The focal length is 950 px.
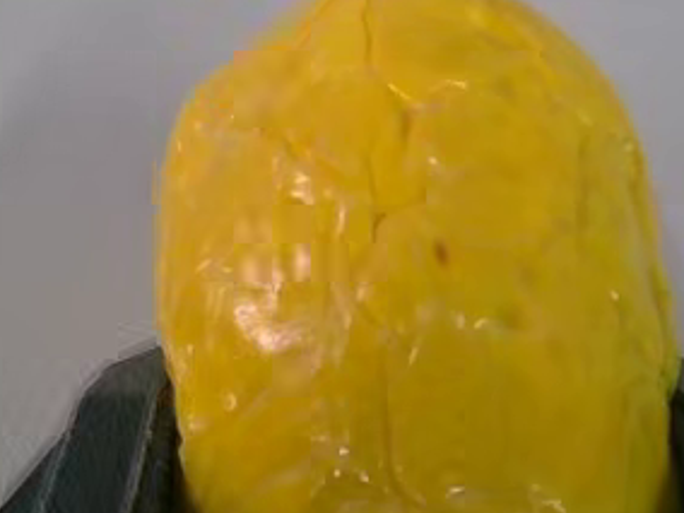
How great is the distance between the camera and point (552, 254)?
6.8cm

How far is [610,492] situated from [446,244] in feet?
0.067

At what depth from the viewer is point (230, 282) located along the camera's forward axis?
0.070 m

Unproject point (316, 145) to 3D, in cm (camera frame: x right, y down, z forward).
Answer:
(-0.2, -0.8, 7.2)

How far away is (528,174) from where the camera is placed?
0.071 meters

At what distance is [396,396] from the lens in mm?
62

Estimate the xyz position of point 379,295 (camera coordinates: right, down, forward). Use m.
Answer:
(0.002, 0.003, 0.064)

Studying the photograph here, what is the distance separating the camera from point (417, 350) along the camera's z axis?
0.205ft

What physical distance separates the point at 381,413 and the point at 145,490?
0.060 feet

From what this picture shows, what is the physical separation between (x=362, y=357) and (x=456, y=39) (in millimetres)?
29

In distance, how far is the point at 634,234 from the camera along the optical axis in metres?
0.075

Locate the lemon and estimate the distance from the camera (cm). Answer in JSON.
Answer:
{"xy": [413, 357], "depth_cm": 6.2}

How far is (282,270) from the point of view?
0.068 meters

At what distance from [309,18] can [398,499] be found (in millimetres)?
43

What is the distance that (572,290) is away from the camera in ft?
0.221
